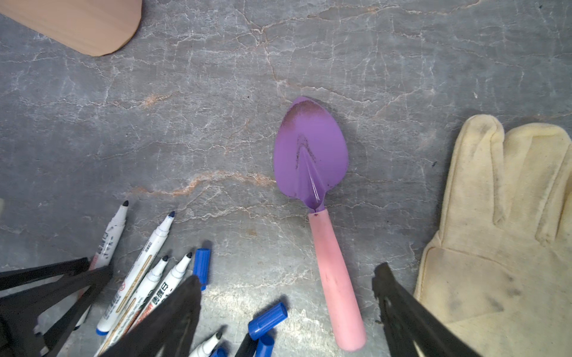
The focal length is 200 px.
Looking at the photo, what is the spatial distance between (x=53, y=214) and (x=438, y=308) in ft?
1.315

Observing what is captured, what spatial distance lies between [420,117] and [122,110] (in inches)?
13.05

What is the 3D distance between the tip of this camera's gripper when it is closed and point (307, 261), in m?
0.098

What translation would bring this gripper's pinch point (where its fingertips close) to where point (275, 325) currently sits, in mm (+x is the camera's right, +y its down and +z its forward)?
(-11, 74, 79)

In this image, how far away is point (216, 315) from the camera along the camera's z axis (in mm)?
191

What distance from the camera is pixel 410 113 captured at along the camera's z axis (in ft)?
0.641

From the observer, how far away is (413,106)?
196mm

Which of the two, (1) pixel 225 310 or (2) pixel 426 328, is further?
(1) pixel 225 310

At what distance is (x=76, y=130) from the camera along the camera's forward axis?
24.6cm

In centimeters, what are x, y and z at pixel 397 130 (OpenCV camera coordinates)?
(10.5, -3.8, 19.5)

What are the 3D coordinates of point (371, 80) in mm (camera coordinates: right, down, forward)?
(84, -88, 206)

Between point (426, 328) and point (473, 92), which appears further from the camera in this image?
point (473, 92)

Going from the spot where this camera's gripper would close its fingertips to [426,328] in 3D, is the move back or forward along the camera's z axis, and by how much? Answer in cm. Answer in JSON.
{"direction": "back", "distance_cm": 3.2}

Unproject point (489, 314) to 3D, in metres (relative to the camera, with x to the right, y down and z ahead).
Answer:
(0.154, 0.103, 0.154)

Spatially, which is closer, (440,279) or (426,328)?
(426,328)

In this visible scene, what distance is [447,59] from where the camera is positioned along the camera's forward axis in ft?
0.653

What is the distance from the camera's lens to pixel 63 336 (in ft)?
0.553

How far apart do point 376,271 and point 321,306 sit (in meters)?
0.102

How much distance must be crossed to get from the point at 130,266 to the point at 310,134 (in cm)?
22.6

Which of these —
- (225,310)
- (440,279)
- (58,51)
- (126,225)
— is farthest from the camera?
(58,51)

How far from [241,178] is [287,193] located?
5.7cm

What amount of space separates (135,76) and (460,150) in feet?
1.175

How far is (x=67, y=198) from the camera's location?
0.233 m

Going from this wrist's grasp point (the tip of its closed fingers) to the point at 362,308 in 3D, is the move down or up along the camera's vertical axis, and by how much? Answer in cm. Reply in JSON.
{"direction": "down", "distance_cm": 6.2}

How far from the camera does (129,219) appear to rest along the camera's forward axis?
218 mm

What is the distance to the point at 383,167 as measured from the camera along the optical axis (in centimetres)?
19.1

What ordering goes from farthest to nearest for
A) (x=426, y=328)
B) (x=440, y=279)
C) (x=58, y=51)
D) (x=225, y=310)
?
(x=58, y=51) → (x=225, y=310) → (x=440, y=279) → (x=426, y=328)
